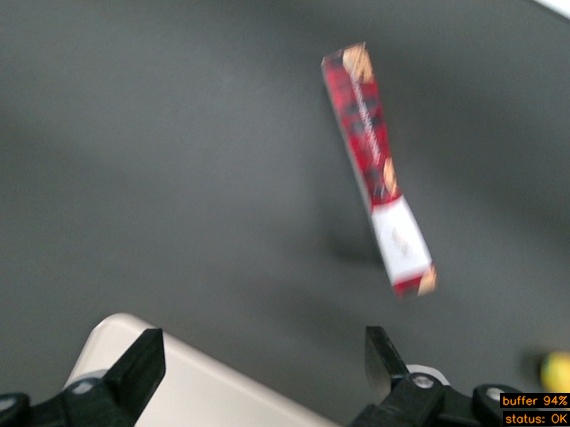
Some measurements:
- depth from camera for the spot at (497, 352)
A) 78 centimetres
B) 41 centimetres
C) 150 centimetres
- B
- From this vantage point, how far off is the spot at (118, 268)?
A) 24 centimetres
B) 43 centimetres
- B
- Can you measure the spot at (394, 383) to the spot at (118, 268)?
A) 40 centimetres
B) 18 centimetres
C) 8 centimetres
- A
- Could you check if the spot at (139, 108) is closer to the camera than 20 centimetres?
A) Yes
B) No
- B
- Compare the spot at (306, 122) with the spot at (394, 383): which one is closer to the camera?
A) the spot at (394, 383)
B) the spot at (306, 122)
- A
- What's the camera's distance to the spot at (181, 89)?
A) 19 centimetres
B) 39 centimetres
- B
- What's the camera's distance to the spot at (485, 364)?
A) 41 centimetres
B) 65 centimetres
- A
